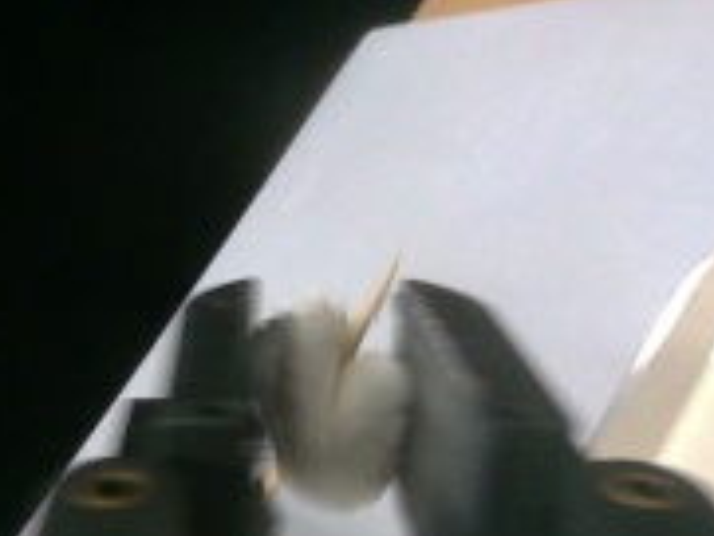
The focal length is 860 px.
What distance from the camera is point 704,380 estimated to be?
10.10 inches

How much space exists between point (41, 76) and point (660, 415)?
0.917 metres

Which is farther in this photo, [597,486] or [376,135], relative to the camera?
[376,135]

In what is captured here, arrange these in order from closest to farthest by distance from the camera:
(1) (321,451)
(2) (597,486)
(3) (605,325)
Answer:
(2) (597,486) → (1) (321,451) → (3) (605,325)

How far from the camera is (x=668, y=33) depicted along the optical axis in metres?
0.366

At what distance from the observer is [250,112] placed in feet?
3.664

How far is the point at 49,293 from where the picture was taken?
1.033 metres

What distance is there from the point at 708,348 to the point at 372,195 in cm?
22.1

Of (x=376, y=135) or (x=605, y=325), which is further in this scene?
(x=376, y=135)

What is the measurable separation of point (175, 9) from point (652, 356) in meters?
0.929

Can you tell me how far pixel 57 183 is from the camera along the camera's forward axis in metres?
1.020

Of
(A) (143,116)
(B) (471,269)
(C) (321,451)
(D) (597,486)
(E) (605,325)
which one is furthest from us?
(A) (143,116)

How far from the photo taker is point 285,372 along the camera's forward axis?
0.373 ft

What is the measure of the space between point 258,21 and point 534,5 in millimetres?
716

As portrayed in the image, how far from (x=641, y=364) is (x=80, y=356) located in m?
0.922

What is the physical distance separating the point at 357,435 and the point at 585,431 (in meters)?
0.181

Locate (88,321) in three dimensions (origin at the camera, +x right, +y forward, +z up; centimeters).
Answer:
(-34.3, 105.9, -6.8)

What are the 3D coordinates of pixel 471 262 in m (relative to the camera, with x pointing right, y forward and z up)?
(0.045, 0.364, 0.002)

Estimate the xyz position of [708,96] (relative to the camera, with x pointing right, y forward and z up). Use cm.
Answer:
(12.4, 33.0, 6.1)

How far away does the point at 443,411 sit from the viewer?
3.70 inches

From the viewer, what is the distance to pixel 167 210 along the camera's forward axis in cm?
108.4

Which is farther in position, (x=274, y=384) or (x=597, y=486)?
(x=274, y=384)

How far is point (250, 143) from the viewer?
1122 millimetres
